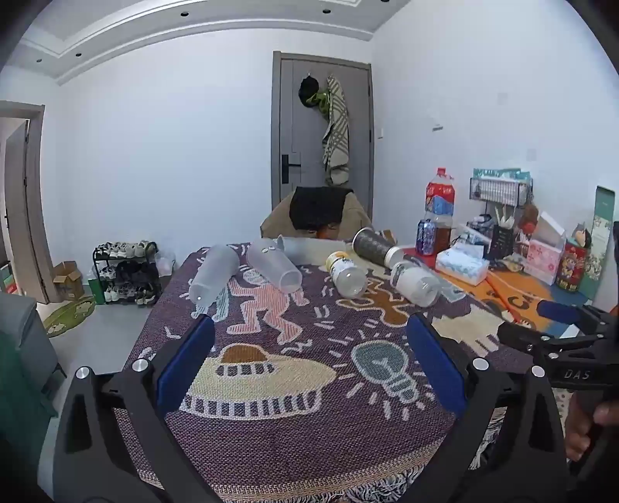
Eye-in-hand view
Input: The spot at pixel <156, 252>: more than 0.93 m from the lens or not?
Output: yes
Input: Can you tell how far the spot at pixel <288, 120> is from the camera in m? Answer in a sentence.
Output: From the lens, the spot at pixel <288, 120> is about 1.74 m away.
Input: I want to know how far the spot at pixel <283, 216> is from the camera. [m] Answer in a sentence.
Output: Looking through the camera, the spot at pixel <283, 216> is about 1.28 m away.
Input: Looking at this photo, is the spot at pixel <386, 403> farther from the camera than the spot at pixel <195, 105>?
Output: no
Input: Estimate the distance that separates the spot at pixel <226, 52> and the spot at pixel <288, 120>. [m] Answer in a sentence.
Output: The segment joining the spot at pixel <226, 52> and the spot at pixel <288, 120> has a length of 0.88 m.
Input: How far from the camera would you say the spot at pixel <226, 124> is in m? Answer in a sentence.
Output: Looking through the camera, the spot at pixel <226, 124> is about 1.65 m away.
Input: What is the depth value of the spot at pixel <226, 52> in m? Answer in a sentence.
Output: The spot at pixel <226, 52> is at a depth of 1.43 m.
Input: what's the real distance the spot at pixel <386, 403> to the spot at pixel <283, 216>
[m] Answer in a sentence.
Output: The spot at pixel <386, 403> and the spot at pixel <283, 216> sit about 1.13 m from each other.
